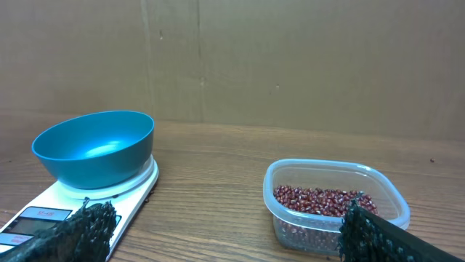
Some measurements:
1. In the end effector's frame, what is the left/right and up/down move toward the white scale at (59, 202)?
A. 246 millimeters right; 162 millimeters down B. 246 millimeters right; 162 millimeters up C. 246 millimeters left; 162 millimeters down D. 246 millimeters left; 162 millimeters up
C
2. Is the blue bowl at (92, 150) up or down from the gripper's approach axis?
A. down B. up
A
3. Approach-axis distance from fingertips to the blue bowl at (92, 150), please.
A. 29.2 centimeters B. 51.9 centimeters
A
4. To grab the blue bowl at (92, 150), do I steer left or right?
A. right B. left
B
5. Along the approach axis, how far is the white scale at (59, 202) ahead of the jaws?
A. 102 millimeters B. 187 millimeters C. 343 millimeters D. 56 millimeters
B
